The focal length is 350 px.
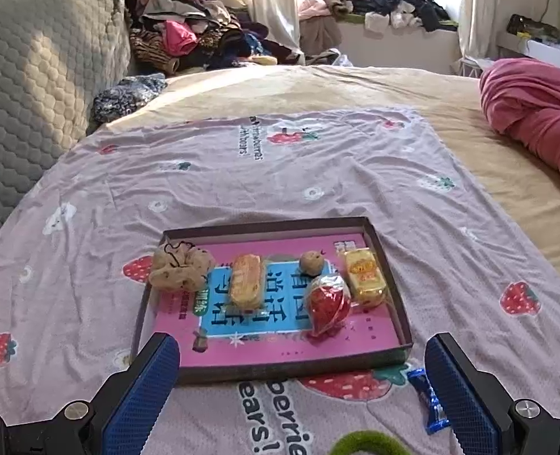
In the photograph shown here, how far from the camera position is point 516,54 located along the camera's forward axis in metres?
2.23

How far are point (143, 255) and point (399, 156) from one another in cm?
53.5

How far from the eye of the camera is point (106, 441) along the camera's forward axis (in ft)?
0.21

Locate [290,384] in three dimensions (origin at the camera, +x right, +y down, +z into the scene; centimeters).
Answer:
(0.9, 16.3, 33.9)

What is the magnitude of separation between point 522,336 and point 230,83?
131.8 cm

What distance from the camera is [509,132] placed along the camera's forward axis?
2.610 feet

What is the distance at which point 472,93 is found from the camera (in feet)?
3.91

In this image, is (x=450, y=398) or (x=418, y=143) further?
(x=418, y=143)

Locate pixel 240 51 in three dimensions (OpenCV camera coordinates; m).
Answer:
(-0.231, -0.980, 1.779)

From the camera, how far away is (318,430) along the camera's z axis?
11.43 inches

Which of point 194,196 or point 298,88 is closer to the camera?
point 194,196

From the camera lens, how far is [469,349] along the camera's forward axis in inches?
13.37

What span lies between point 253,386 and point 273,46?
2.16 meters

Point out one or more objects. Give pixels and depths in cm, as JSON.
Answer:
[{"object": "wrapped bread roll", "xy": [247, 281], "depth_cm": 41.7}, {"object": "yellow packet", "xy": [363, 276], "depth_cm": 41.6}, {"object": "red-wrapped sweet", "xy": [327, 307], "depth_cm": 36.3}, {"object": "walnut", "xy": [312, 262], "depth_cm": 44.6}, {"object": "tray", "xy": [235, 350], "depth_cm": 37.3}, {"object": "strawberry-print sheet", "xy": [255, 171], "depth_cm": 67.2}]

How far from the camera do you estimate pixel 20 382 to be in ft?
1.04

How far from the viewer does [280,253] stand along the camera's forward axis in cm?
49.4

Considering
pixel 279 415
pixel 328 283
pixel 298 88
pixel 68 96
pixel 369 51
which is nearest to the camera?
pixel 279 415

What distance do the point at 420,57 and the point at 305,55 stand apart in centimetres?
100.8
